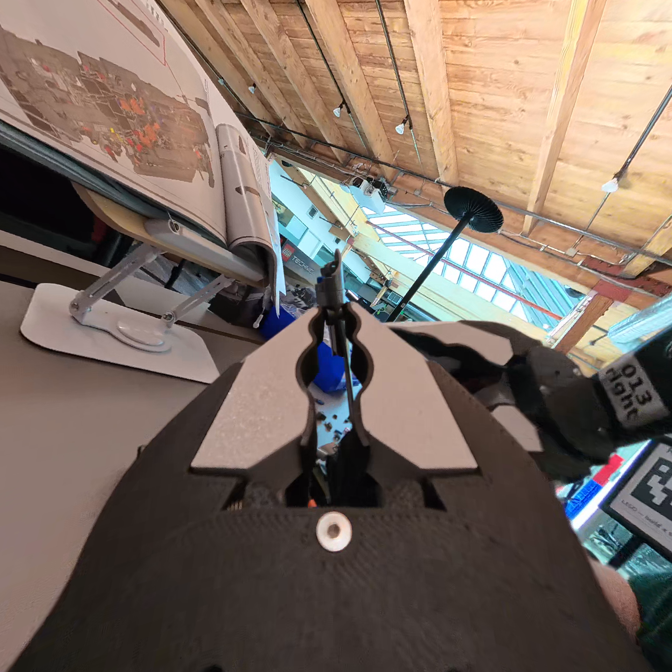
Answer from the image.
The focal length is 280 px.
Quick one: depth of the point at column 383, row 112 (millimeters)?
4033mm

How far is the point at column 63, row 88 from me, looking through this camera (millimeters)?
200mm

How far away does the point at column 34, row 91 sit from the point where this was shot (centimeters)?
18.5cm

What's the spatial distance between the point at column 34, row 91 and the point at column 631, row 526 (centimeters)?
146.9cm

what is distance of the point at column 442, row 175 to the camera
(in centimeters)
393.8cm

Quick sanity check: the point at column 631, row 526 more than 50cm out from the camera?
Yes

